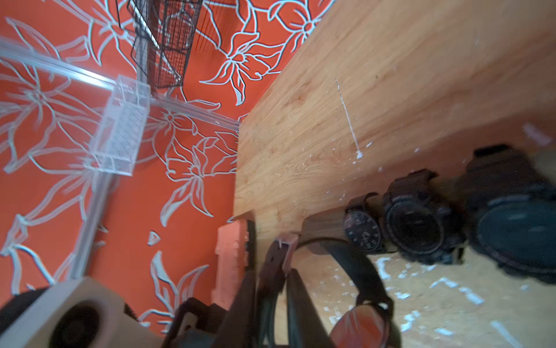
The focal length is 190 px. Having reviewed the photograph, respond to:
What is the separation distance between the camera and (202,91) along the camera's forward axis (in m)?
0.699

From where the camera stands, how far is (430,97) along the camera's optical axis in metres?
0.206

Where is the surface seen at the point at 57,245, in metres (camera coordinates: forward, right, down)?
(0.535, -0.593, 0.195)

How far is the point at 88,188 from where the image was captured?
58.0 centimetres

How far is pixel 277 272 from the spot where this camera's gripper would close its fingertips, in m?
0.006

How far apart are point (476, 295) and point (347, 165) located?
0.611 feet

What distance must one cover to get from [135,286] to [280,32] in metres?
0.787

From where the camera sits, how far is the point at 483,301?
0.407ft

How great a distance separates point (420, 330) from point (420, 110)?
7.55 inches

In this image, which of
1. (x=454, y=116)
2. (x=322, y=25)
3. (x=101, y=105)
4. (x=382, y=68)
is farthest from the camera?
(x=101, y=105)

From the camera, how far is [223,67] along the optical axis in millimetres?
594

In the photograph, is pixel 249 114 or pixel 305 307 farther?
pixel 249 114

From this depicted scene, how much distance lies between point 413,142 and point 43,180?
867 millimetres

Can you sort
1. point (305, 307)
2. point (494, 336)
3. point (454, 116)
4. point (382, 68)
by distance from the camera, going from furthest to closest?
point (382, 68) > point (454, 116) > point (494, 336) > point (305, 307)

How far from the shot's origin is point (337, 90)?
338 millimetres

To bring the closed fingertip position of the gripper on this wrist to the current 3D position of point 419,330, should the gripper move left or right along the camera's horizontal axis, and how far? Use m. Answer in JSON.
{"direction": "right", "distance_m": 0.105}

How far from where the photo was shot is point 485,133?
168 millimetres

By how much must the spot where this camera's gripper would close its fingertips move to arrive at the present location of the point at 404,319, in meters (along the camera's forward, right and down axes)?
(0.062, 0.107, 0.062)

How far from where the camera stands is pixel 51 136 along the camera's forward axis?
569 millimetres

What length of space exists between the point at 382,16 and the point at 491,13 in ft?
0.422

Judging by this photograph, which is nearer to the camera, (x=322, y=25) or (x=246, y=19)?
(x=322, y=25)

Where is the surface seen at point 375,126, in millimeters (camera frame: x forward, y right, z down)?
(258, 138, -54)

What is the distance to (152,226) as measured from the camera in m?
0.640

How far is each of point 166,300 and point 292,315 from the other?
2.388 feet

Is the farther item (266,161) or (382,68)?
(266,161)

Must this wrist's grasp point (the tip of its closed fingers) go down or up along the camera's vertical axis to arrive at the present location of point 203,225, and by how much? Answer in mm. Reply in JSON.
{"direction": "down", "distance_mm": 138}

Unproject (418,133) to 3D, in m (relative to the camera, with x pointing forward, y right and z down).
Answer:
(0.211, 0.159, -0.037)
